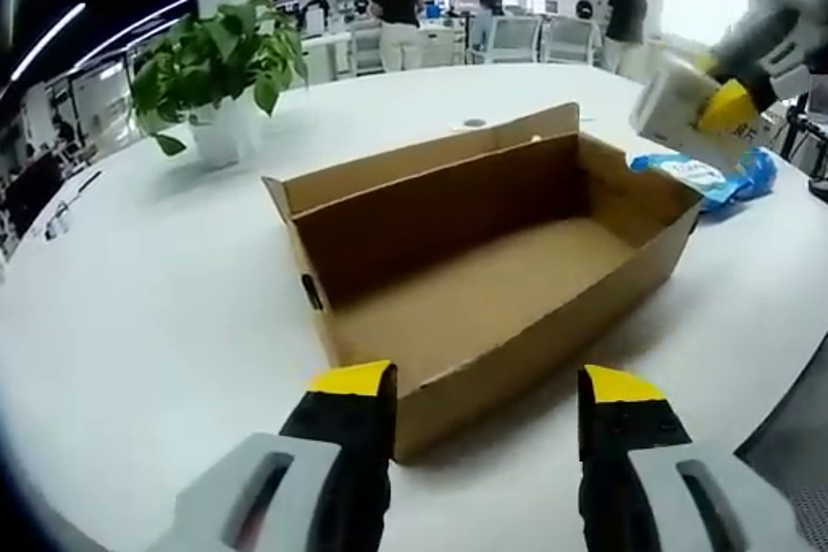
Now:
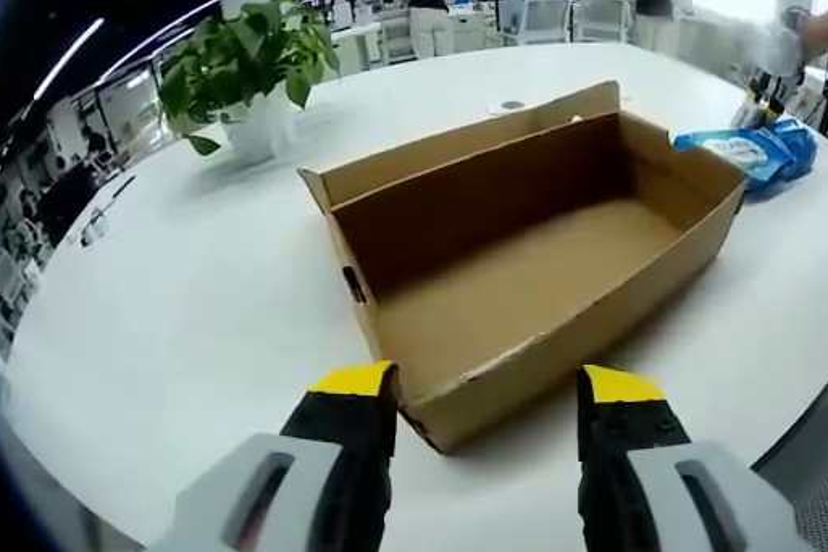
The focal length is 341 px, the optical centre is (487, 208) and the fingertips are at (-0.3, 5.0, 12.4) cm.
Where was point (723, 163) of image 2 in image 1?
[679, 185]
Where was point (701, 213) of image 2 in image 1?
[654, 232]
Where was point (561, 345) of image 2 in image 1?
[510, 359]
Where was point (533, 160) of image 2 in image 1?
[492, 177]
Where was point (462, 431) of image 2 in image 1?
[419, 439]
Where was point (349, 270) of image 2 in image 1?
[307, 278]
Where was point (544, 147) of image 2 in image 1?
[503, 165]
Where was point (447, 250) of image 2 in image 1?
[405, 262]
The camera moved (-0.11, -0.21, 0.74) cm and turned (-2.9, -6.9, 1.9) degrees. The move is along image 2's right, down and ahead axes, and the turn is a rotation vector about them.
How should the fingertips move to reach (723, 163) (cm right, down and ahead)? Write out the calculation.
Match in image 1: (679, 185)
Lens distortion: too large to triangulate
Depth by eye ≈ 23.7 cm
Right of the camera ≈ 20.0 cm
Down from the camera ≈ -3.8 cm
Offset = (right, down, depth) - fingertips = (20.0, -3.8, 23.7) - (-0.3, 5.0, 12.4) = (20.3, -8.8, 11.3) cm
Would closing now pinch that exact spot? no
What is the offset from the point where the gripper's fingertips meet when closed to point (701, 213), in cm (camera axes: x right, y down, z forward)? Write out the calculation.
Match in image 1: (654, 232)
Lens distortion: too large to triangulate
Depth by eye ≈ 27.3 cm
Right of the camera ≈ 19.9 cm
Down from the camera ≈ 0.5 cm
Offset = (right, down, depth) - fingertips = (19.9, 0.5, 27.3) - (-0.3, 5.0, 12.4) = (20.2, -4.5, 14.9) cm
Would closing now pinch that exact spot? no
